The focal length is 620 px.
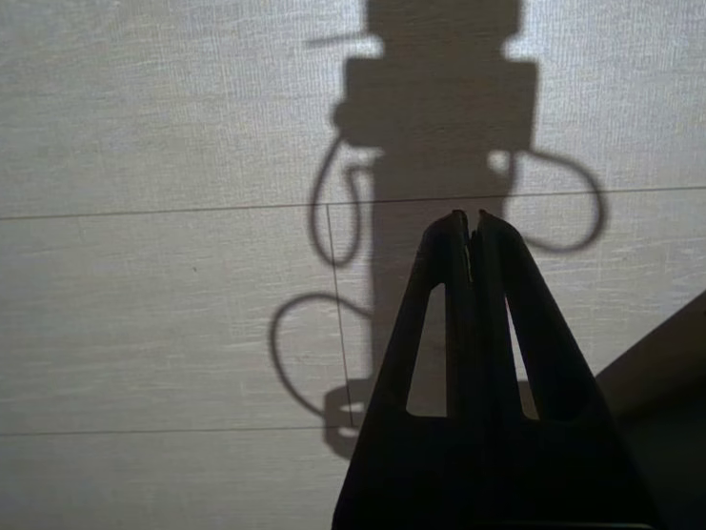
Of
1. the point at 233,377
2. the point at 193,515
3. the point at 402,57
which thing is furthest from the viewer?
the point at 193,515

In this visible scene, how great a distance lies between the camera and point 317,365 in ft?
1.668

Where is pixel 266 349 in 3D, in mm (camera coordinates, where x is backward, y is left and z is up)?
(-508, 68, -67)

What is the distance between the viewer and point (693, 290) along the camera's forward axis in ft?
1.470

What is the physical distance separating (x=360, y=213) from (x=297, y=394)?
0.552ft

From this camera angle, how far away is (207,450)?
1.826 feet

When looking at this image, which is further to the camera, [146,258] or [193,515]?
[193,515]

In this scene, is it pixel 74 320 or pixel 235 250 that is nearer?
pixel 235 250

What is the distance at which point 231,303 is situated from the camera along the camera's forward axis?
49.5 cm

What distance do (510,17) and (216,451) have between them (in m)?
0.425

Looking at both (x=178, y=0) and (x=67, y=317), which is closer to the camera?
(x=178, y=0)

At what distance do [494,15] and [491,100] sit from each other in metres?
0.054

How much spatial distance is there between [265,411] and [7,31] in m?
0.336

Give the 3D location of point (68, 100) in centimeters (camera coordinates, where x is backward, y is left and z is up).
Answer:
(-44.7, 19.6, 11.4)

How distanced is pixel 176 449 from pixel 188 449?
0.40 inches

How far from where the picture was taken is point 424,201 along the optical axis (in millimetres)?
445

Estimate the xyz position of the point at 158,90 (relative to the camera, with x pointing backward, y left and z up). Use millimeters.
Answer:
(-436, 132, 120)

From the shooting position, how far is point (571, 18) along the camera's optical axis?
386 millimetres

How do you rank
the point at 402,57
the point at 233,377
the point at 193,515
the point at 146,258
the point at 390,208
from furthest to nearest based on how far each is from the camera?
the point at 193,515 → the point at 233,377 → the point at 146,258 → the point at 390,208 → the point at 402,57

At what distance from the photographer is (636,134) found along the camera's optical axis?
0.409 metres

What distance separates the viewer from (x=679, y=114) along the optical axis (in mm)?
401

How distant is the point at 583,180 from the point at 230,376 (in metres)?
0.319

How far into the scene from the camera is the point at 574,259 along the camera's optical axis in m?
0.449
